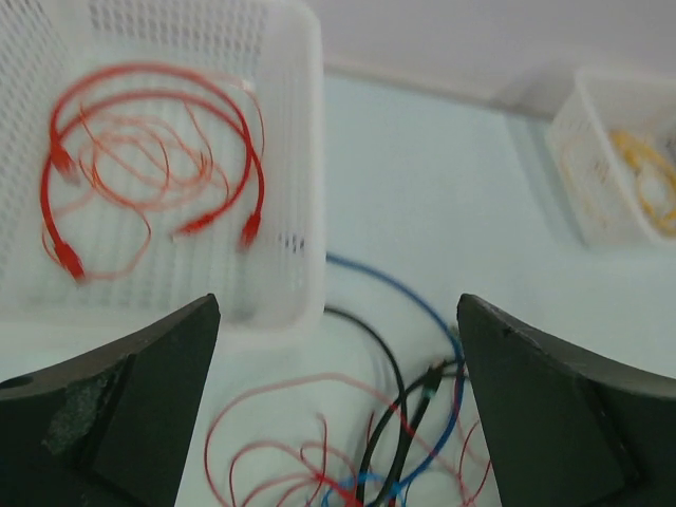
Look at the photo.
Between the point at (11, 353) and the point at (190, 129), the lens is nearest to the point at (11, 353).
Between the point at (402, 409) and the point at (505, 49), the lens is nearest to the point at (402, 409).
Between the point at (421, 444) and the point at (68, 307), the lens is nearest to the point at (68, 307).
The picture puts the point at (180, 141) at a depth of 41.1 cm.
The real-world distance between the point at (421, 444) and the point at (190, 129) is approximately 38.8 cm.
